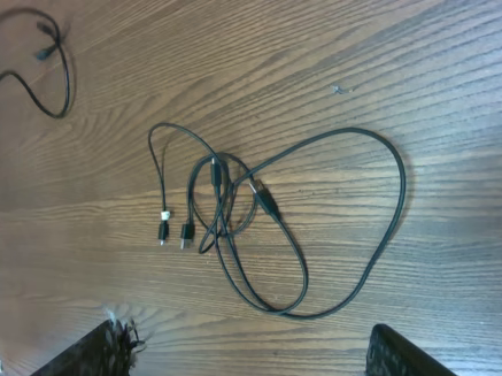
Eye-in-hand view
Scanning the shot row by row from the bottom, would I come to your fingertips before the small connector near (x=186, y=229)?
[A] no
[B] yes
[B] yes
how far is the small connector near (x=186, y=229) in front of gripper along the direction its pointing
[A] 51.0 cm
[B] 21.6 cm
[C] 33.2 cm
[C] 33.2 cm
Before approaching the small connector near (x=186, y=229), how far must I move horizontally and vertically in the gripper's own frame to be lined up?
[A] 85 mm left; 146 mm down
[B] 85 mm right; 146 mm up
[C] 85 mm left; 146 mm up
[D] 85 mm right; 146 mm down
[A] 85 mm left; 146 mm down
